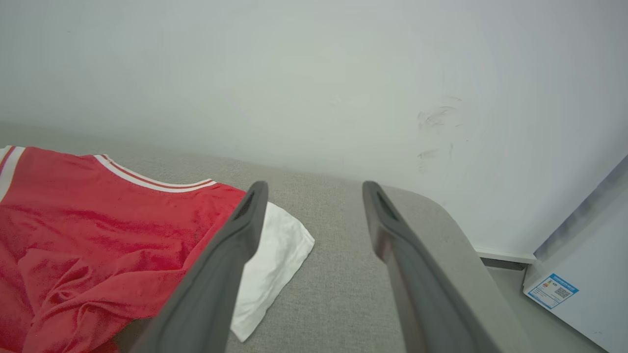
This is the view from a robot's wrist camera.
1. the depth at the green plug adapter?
no green plug adapter in view
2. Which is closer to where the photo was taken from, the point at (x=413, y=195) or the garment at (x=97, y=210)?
the garment at (x=97, y=210)
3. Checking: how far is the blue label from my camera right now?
27.7 inches
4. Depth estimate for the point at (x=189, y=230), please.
10.8 inches
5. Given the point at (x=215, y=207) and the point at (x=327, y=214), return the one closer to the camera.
the point at (x=215, y=207)
